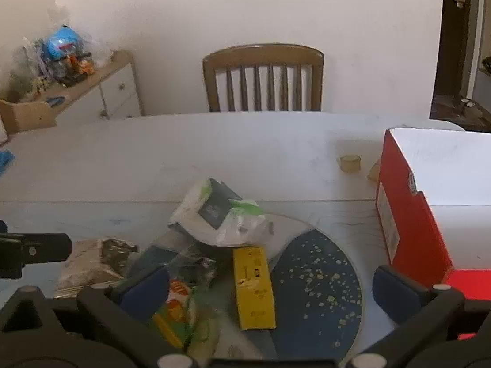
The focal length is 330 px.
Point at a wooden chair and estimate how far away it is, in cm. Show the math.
Pixel: (264, 78)
Opposite edges: (203, 78), (323, 77)
Size in pixels = √((323 - 203)² + (78 - 77)²) = 120 px
Real size ≈ 44.9 cm
Depth = focal length × real size / size in pixels = 330 × 44.9 / 120 = 123.5 cm
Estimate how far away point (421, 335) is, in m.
0.06
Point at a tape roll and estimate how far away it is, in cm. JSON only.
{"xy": [350, 163], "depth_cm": 47.7}
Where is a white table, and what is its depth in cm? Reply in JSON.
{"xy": [192, 151], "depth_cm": 55.0}
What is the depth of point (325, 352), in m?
0.26
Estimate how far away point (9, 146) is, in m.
0.65
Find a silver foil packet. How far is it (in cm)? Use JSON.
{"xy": [97, 261], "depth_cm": 28.7}
